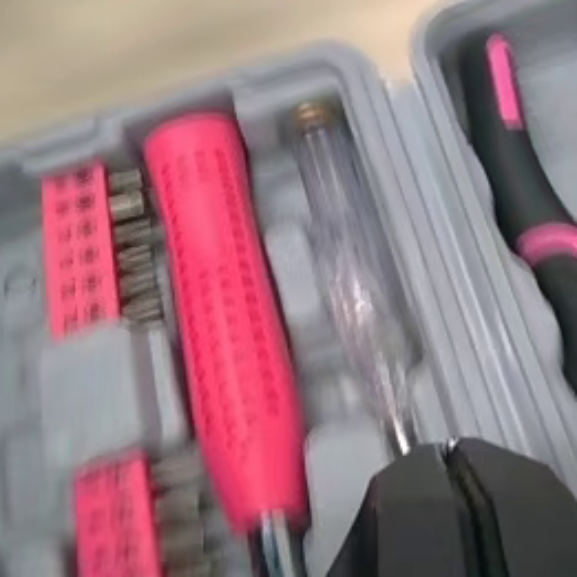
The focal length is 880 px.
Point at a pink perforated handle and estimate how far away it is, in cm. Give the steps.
Pixel: (244, 401)
Edge pixels: (180, 333), (280, 313)
Apparent size = sqrt((280 - 180)**2 + (333 - 313)**2) = 102 px
Physical size ~ 2.2 cm
Depth = focal length * physical size / apparent size = 880 * 2.2 / 102 = 19.0 cm
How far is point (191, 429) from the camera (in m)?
0.180
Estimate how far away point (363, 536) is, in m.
0.076
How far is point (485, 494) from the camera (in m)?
0.080
